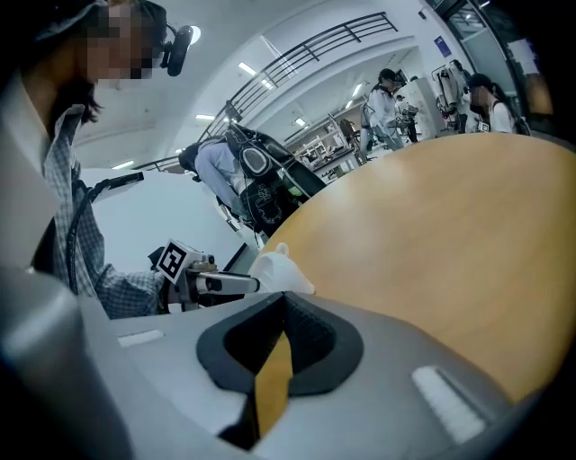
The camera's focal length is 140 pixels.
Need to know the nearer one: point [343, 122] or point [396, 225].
point [396, 225]

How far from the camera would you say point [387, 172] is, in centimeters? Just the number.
38.3

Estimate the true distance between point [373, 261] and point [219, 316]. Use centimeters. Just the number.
21.4

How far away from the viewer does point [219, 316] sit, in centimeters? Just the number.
6.4

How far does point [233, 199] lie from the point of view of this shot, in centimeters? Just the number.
73.3

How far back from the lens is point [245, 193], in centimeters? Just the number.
71.8

